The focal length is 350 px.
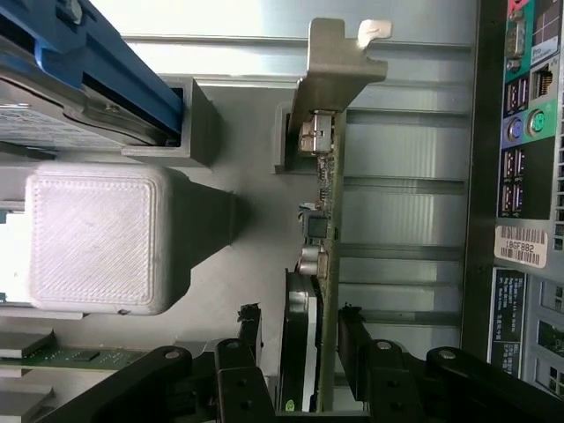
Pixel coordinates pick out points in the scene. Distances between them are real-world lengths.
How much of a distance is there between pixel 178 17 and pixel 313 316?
18.8 cm

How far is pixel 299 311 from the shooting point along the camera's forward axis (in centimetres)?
12.9

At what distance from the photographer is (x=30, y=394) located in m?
0.20

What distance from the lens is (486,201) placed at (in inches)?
7.40

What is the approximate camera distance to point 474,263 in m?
0.19

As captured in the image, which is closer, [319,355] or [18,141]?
[319,355]

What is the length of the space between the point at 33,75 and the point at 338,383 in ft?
0.69

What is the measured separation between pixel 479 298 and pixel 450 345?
36mm

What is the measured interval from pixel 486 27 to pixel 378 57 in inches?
2.24

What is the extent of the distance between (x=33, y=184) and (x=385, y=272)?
0.18 meters

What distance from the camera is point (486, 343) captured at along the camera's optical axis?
0.19m

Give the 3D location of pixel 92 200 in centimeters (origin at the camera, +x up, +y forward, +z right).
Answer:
(0.3, 6.2, -3.4)

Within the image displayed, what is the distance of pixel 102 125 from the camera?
124mm

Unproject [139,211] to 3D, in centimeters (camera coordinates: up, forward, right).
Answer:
(0.1, 6.2, -2.5)

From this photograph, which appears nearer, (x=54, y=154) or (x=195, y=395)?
(x=195, y=395)

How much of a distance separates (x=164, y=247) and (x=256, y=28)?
182mm

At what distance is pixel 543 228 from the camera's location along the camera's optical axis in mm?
155

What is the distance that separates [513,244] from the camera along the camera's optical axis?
17.4 centimetres

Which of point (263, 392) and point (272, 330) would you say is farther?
point (272, 330)

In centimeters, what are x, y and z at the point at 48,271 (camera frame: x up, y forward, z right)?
(-1.0, 6.2, -4.2)

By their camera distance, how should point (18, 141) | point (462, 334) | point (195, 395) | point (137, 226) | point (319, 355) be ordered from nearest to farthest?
point (137, 226)
point (195, 395)
point (319, 355)
point (18, 141)
point (462, 334)

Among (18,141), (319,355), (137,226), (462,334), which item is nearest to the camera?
(137,226)

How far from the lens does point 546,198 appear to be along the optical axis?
0.502 feet
